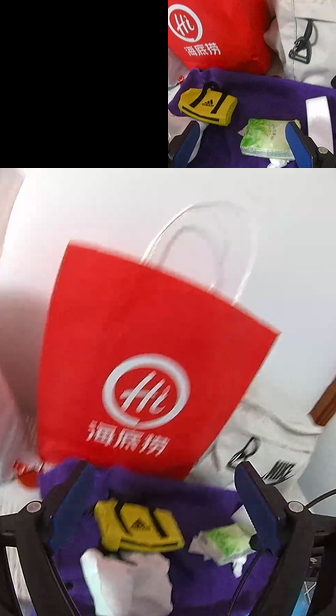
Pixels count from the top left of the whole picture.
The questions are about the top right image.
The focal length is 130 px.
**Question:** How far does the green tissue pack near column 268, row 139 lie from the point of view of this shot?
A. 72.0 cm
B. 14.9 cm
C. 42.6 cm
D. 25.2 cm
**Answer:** B

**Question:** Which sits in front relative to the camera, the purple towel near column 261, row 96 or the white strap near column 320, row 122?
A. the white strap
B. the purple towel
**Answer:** A

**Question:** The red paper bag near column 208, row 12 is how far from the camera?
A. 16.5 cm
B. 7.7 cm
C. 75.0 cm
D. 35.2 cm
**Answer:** A

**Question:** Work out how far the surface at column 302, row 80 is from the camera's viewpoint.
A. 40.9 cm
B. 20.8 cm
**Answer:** B

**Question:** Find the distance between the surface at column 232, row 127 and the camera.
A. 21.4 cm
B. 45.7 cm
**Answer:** A

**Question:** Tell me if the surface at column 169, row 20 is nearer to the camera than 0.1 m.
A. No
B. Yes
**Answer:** A

